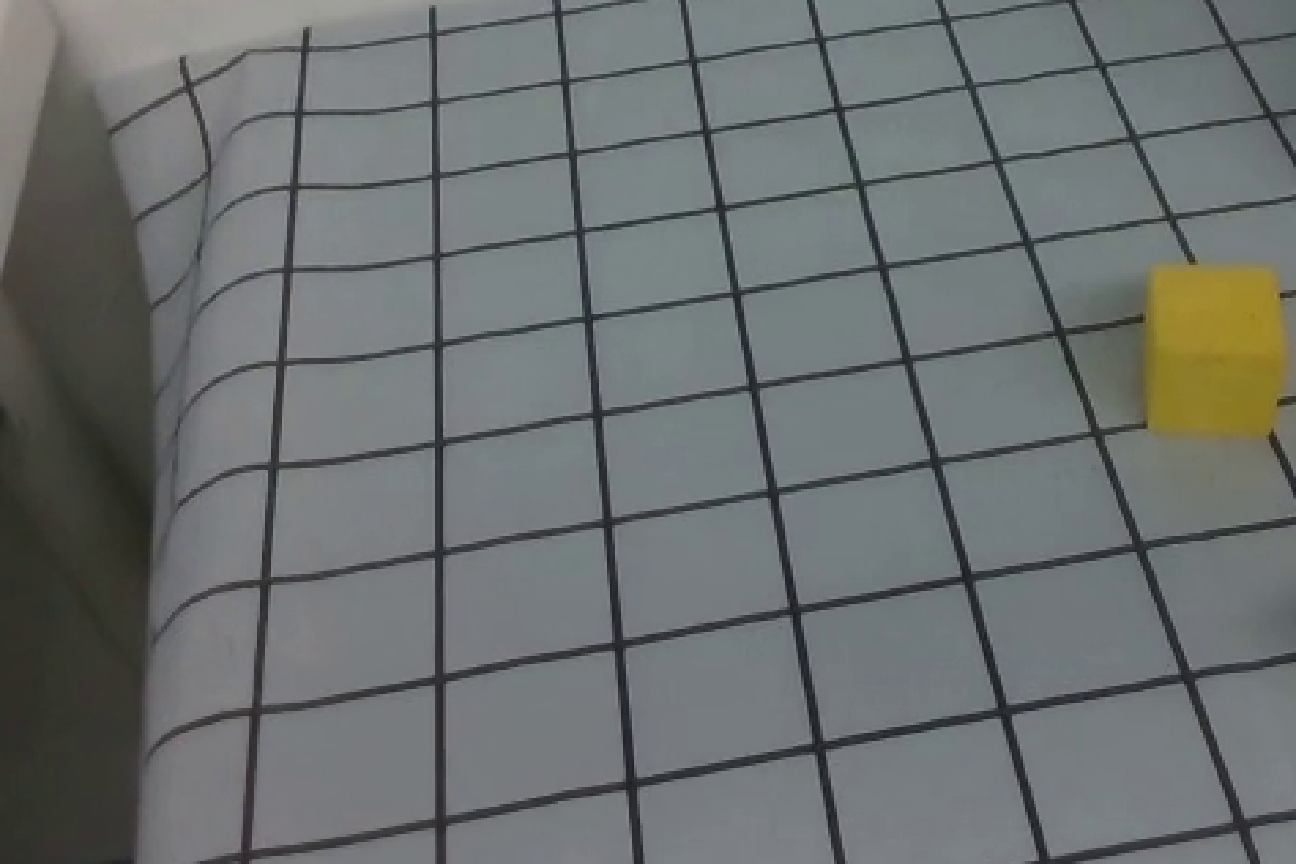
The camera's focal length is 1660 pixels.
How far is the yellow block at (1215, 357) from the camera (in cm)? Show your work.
True span ≈ 5.1 cm
Edges: (1215, 266), (1215, 433)
Apparent span = 433 - 266 = 167 px
Depth = focal length × true span / apparent span = 1660 × 5.1 / 167 = 50.7 cm
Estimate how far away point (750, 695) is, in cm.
45.8
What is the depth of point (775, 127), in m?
0.631
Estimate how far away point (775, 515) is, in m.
0.501
